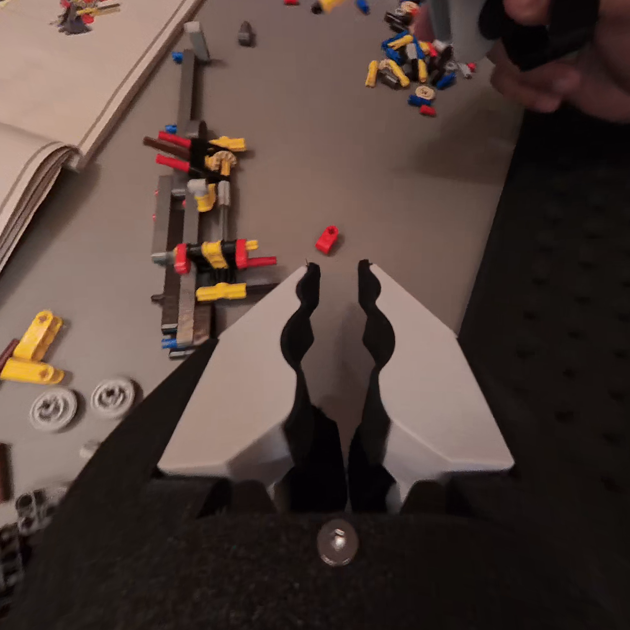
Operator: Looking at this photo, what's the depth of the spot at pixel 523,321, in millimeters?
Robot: 162
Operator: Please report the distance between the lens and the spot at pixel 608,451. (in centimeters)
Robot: 14.3
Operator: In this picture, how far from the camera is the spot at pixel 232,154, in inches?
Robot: 8.4
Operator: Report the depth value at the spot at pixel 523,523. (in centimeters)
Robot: 5.4
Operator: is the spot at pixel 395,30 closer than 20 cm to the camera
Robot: no
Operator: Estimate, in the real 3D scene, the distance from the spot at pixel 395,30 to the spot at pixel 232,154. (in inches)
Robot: 6.8
